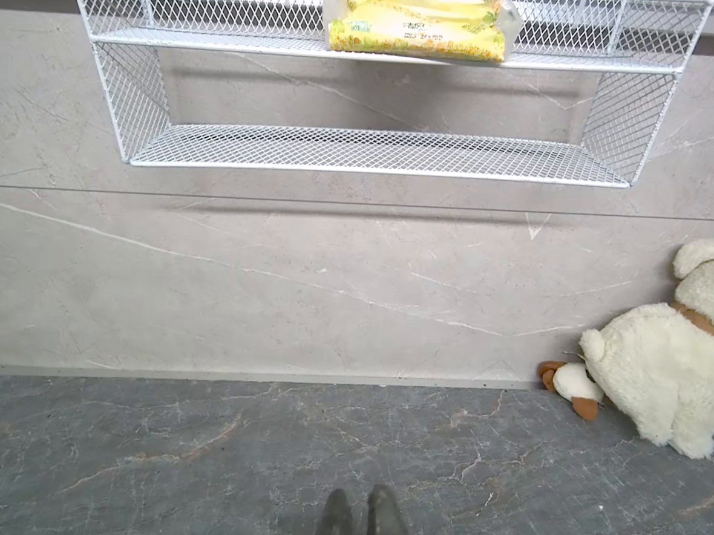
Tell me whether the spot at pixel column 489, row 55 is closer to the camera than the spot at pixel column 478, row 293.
Yes

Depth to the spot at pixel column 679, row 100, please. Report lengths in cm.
43.0

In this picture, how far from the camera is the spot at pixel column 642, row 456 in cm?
45.3

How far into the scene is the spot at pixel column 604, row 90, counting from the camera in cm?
39.0

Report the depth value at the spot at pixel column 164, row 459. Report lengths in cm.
42.8

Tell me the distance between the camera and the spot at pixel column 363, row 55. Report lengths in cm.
29.5

